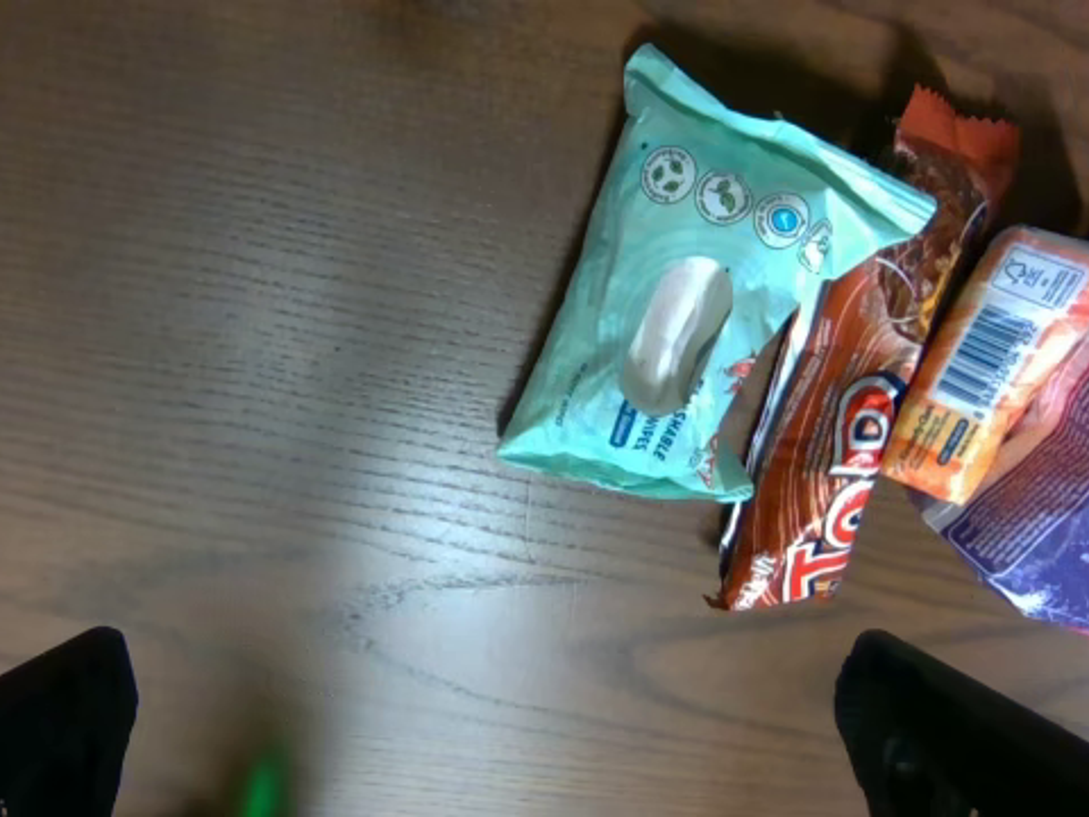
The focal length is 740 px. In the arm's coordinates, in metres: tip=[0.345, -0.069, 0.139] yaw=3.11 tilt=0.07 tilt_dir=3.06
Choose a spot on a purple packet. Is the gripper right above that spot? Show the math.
Purple packet: pixel (1076, 532)
Where the gripper would land: (448, 306)
Gap right in the image ≈ 0.177 m
Gap up in the image ≈ -0.049 m
Image right, in the arm's axes = (cos(yaw), sin(yaw)) = (cos(3.11), sin(3.11)) = (-1.000, 0.032)
Image up, in the arm's axes = (-sin(yaw), cos(yaw)) = (-0.032, -1.000)
Move = gap right × image right + gap up × image up = 0.177 × (-1.000, 0.032) + (-0.049) × (-0.032, -1.000) = (-0.175, 0.055) m
Goal = tip + move = (0.345, -0.069) + (-0.175, 0.055) = (0.170, -0.014) m
Distance to move = √((-0.175)² + 0.055²) = 0.183 m
Lined up (within 0.02 m)? 0.183 ≥ 0.02, so no
